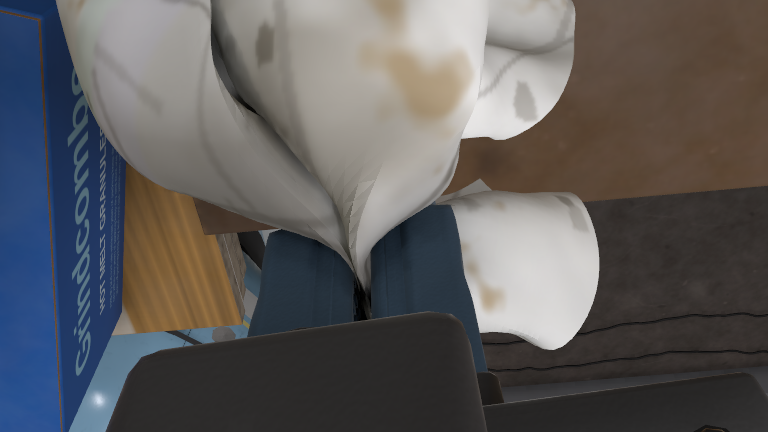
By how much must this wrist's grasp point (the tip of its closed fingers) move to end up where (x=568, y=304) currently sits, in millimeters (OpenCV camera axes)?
(55, 30, 18)

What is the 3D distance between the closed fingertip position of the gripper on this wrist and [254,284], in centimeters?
75.4

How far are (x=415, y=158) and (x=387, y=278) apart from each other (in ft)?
0.08

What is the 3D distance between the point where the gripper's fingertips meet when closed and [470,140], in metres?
0.27

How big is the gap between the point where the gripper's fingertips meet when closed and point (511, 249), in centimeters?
4.0

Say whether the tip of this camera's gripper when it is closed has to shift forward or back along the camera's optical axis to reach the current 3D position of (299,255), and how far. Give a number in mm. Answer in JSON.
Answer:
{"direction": "back", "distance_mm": 40}

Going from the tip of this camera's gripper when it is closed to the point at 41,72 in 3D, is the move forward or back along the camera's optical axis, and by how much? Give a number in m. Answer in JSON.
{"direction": "forward", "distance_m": 0.119}

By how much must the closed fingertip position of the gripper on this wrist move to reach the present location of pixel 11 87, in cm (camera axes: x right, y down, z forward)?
(-16.3, -5.2, 12.2)

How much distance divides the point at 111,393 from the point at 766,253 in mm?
1433

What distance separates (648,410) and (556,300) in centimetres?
10.6

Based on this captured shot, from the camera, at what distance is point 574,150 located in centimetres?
42.2

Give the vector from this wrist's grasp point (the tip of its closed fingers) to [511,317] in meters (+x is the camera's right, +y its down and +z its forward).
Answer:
(0.037, 0.032, 0.006)

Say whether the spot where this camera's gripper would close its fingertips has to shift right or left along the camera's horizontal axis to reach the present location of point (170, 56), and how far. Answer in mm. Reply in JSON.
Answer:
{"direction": "left", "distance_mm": 34}

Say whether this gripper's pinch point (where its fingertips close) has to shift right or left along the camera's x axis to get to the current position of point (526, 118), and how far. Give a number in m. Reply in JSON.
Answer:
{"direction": "right", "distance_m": 0.037}

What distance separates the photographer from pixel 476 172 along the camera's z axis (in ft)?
1.41

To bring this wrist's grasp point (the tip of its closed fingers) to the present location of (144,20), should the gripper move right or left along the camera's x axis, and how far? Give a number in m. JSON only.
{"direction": "left", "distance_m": 0.040}

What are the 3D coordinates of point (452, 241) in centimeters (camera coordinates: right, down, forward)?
(1.2, 0.5, 11.4)

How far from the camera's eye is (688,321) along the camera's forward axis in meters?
1.59

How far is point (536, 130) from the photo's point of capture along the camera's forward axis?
1.354 feet

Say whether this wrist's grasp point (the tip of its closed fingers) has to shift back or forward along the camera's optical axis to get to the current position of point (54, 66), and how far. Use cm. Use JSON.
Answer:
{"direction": "forward", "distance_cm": 12.9}
